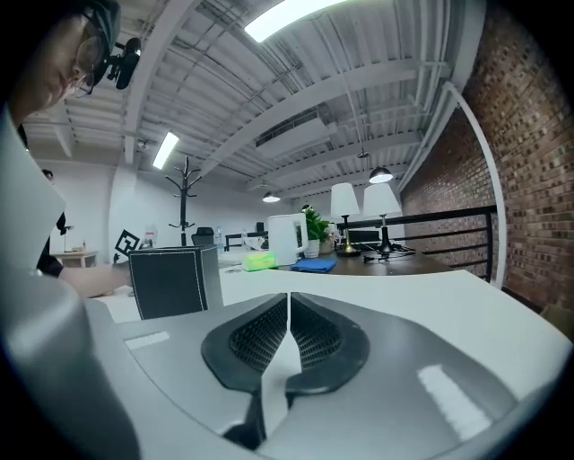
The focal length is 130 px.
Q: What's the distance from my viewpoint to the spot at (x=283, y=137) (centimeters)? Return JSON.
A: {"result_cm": 238.1}
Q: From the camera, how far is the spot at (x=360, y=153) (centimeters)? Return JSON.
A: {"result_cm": 294.5}
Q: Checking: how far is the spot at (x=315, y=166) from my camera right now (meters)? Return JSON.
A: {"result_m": 3.623}
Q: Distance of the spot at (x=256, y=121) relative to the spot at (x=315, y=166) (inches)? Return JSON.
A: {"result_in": 82.1}
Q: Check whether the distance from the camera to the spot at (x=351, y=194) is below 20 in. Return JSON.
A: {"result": false}
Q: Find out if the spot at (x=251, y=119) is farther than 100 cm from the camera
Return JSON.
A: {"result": true}
